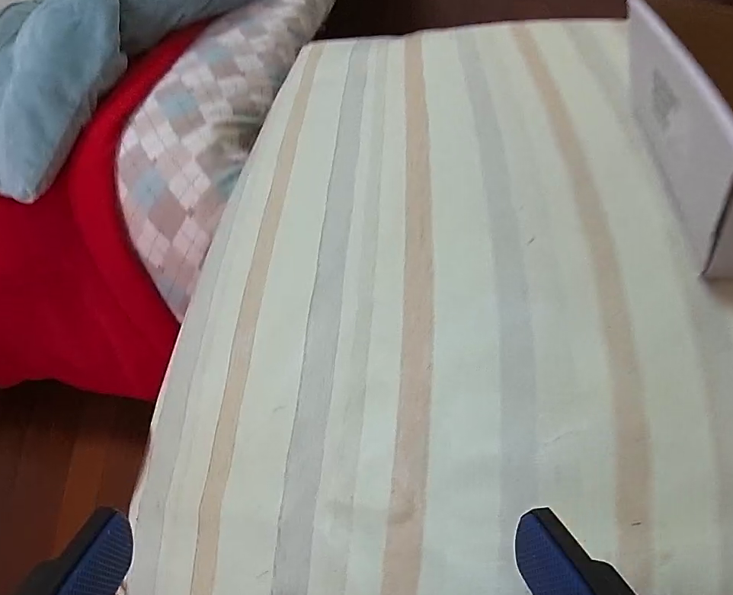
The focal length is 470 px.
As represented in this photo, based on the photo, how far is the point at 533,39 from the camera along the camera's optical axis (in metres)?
0.286

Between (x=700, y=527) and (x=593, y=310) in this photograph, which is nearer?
(x=700, y=527)

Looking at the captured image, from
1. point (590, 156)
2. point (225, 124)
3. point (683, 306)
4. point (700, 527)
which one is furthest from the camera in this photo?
point (225, 124)

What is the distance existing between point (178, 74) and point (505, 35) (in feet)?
0.943

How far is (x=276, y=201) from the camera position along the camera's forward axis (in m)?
0.270

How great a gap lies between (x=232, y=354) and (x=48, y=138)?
10.04 inches

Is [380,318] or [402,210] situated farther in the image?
[402,210]

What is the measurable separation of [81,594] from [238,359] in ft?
0.501

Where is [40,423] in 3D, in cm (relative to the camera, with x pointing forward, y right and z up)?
(90.5, -79.4, -28.1)

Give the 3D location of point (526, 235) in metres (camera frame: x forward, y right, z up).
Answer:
(0.201, 0.071, 0.030)

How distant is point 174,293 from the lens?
36.4 cm

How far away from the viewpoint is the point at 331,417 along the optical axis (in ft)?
0.603

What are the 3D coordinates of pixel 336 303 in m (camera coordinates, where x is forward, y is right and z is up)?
(0.214, -0.014, -0.003)

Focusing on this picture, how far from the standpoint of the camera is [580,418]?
0.152 m

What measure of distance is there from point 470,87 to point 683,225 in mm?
155

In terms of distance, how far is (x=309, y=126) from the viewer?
30.3 cm

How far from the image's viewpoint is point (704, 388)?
0.458ft

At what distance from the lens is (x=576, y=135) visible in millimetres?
224

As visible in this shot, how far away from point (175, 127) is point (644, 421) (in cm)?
37.2

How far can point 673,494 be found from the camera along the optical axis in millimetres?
125

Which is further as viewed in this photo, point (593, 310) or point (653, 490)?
point (593, 310)

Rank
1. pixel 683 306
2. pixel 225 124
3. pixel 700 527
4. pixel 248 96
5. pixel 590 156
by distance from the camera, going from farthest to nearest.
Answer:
1. pixel 248 96
2. pixel 225 124
3. pixel 590 156
4. pixel 683 306
5. pixel 700 527

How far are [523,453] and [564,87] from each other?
0.718ft
